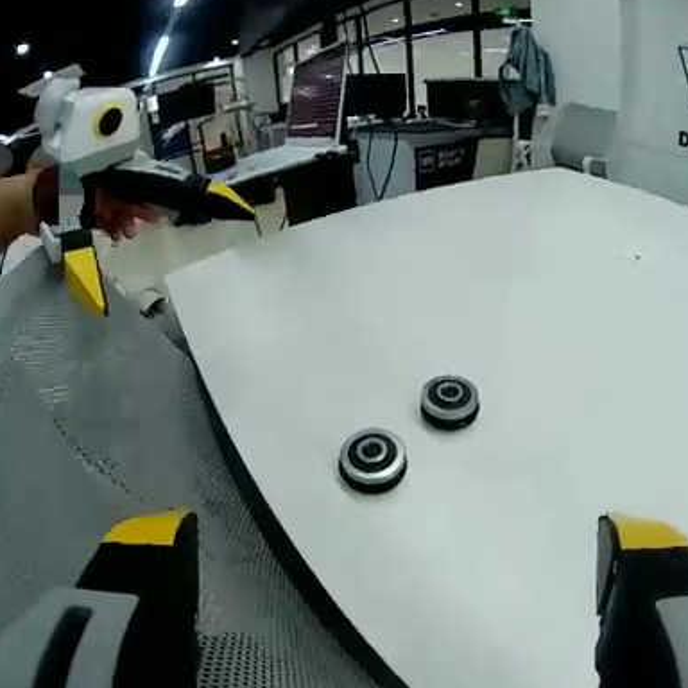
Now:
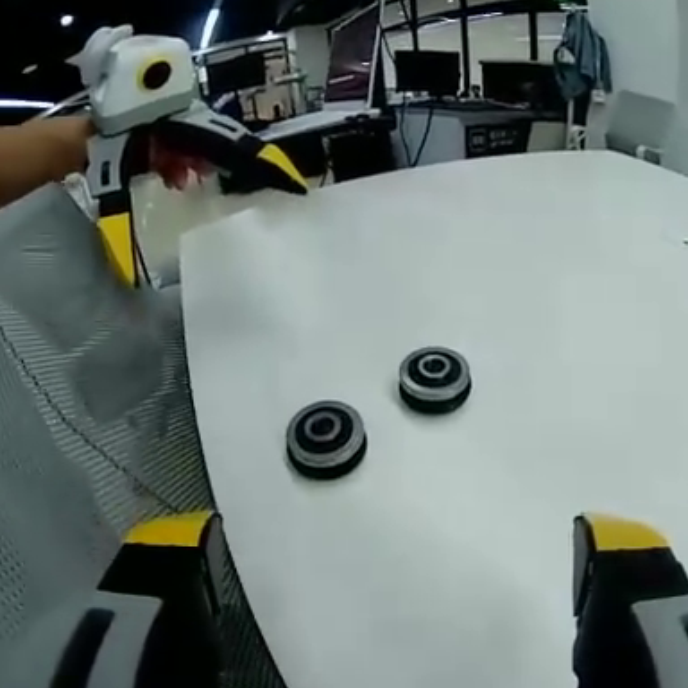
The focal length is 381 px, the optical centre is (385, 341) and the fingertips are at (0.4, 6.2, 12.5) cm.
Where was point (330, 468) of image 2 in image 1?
[381, 484]
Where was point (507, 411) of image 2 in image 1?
[515, 425]
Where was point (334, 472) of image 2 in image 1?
[383, 487]
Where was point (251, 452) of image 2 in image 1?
[304, 477]
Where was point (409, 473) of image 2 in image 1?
[443, 487]
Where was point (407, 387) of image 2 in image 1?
[430, 410]
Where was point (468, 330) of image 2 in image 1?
[467, 358]
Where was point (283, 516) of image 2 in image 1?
[346, 529]
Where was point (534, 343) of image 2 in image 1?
[523, 365]
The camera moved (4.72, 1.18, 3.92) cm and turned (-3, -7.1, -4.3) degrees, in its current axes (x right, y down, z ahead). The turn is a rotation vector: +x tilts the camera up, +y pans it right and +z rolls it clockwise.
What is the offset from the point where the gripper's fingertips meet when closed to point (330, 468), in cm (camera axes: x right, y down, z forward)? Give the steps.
Match in image 1: (381, 484)
Lens distortion: small
Corrected for the turn = (381, 484) rotated by (3, 7.1, 4.3) degrees = (418, 463)
Parallax in x = 418 - 330 = 88 px
Pixels from centre = 418 - 385 = 33 px
Depth = (focal length * move right - pixels from centre * move ahead) / parallax = (381 * 4.72 - 33 * 3.92) / 88 = (1798.32 - 129.36) / 88 = 1668.96 / 88 = 19.0 cm
Right of the camera ≈ -2.9 cm
Down from the camera ≈ 6.6 cm
From the fingertips = (right, down, depth) - fingertips = (-2.9, 6.6, 19.0) - (0.4, 6.2, 12.5) = (-3.3, 0.4, 6.5) cm
Between the fingers? no
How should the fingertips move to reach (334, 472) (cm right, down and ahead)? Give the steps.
Match in image 1: (383, 487)
Lens distortion: small
Corrected for the turn = (383, 487) rotated by (3, 7.1, 4.3) degrees = (420, 466)
Parallax in x = 420 - 334 = 86 px
Pixels from centre = 420 - 385 = 35 px
Depth = (focal length * move right - pixels from centre * move ahead) / parallax = (381 * 4.72 - 35 * 3.92) / 86 = (1798.32 - 137.2) / 86 = 1661.12 / 86 = 19.3 cm
Right of the camera ≈ -2.7 cm
Down from the camera ≈ 6.9 cm
From the fingertips = (right, down, depth) - fingertips = (-2.7, 6.9, 19.3) - (0.4, 6.2, 12.5) = (-3.1, 0.7, 6.8) cm
Between the fingers? no
